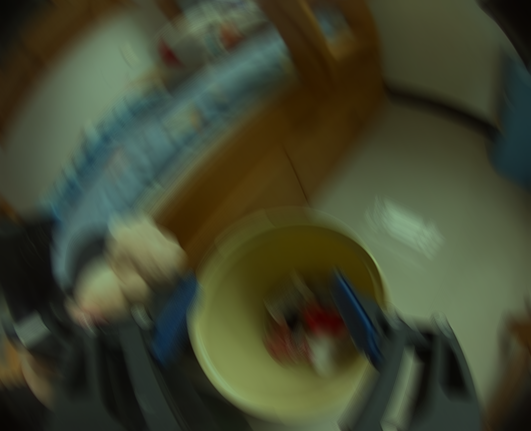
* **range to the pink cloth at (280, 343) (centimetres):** 41.2
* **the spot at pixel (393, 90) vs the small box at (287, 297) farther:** spot at pixel (393, 90)
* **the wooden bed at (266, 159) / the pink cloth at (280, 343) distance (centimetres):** 42.3
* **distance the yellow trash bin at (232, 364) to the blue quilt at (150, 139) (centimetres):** 53.1
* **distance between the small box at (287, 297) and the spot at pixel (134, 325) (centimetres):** 42.6
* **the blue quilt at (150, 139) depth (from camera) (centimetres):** 43.0
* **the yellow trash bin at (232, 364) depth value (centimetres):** 27.2
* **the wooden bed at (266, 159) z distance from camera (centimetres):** 43.8
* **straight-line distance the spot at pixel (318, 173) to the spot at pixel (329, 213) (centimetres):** 12.6
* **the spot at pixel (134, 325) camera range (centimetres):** 6.4
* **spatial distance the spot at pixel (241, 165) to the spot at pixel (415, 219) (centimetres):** 48.9
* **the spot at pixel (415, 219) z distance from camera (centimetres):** 46.3
